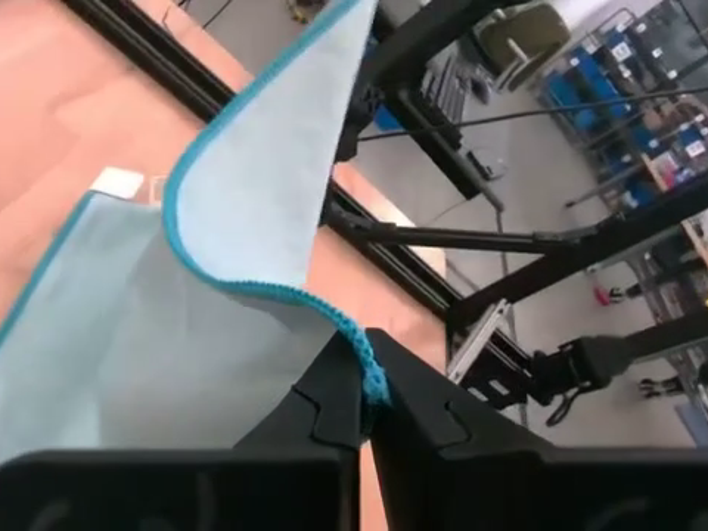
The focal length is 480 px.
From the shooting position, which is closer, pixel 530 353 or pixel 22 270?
pixel 22 270

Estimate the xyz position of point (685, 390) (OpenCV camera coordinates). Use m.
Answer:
(2.419, 0.916, 3.659)

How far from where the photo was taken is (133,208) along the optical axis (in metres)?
0.445

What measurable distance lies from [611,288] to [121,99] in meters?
4.661

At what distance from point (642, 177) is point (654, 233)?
4.336 metres

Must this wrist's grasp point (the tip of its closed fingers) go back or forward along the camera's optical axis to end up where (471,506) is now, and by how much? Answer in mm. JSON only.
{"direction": "back", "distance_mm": 60}

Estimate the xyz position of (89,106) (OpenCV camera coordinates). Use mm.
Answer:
(-276, -165, 476)

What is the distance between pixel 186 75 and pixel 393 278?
1.331 ft

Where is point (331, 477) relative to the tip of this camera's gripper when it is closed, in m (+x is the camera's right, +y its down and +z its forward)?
(-0.003, -0.004, -0.075)

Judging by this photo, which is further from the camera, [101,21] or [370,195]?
[370,195]

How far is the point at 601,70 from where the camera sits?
4.429 metres

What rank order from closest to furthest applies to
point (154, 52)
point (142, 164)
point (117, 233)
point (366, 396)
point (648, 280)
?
point (366, 396)
point (117, 233)
point (142, 164)
point (154, 52)
point (648, 280)

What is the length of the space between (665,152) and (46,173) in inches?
193.05

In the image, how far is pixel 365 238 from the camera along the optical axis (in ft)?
2.311

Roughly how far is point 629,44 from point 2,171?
16.672ft

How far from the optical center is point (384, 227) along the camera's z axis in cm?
71.0

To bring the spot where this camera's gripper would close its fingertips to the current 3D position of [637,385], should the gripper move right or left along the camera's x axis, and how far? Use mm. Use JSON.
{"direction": "right", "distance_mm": 2246}

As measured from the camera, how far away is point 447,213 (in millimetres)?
2917

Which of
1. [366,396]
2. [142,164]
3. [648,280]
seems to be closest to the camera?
[366,396]

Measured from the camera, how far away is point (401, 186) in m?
2.664

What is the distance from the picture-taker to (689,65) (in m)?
4.110

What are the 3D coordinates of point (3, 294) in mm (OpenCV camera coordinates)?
(-263, 21, 336)

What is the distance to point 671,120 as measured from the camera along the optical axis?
427.2 cm

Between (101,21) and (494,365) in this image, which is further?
(494,365)

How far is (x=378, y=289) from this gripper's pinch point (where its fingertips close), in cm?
59.3

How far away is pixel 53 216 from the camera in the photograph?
39.3cm

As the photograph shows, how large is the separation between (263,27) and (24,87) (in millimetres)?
2414
